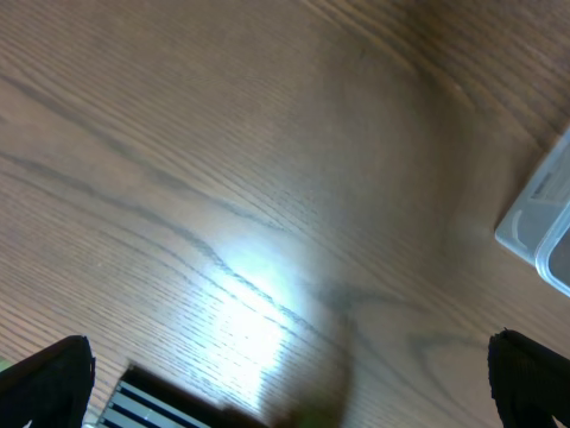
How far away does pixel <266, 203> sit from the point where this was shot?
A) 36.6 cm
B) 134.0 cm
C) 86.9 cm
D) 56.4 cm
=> A)
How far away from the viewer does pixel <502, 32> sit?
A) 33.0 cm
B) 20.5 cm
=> A)
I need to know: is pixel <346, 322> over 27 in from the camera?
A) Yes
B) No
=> B)
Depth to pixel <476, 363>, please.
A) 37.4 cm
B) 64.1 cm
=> A)
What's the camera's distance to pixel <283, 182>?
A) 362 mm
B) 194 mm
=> A)
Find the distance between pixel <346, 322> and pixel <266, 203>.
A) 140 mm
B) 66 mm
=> A)
